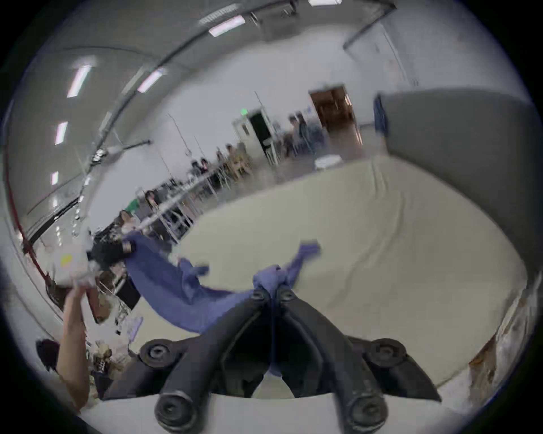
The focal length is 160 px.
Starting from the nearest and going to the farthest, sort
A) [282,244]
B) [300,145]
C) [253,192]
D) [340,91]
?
[282,244] < [253,192] < [300,145] < [340,91]

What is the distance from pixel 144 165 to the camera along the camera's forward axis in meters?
7.385

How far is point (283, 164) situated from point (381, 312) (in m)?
4.498

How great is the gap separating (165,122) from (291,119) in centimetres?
651.7

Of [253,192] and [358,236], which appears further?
[253,192]

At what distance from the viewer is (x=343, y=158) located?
3.085m

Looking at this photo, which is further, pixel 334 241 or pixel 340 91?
pixel 340 91

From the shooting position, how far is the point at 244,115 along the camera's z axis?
5920 mm

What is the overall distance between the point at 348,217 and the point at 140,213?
2648 mm

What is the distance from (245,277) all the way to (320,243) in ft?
1.141

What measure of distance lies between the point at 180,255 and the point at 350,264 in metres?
1.115

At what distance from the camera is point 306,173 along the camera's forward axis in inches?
122.89

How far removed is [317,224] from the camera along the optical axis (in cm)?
75.6

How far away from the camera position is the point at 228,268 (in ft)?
2.425

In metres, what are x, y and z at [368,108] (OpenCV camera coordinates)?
(4.200, -4.733, 5.104)

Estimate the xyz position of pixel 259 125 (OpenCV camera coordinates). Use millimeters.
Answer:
(-492, -3893, 6120)

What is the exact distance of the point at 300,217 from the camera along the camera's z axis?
2.820ft

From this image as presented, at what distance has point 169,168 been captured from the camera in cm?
742.1

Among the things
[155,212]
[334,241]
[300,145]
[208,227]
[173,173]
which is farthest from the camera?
[173,173]

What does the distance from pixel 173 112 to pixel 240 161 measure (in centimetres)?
520.6

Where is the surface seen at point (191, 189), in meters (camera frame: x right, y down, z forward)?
(-1.317, -0.464, 2.428)

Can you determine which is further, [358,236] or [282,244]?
[282,244]

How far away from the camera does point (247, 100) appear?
554.4 cm
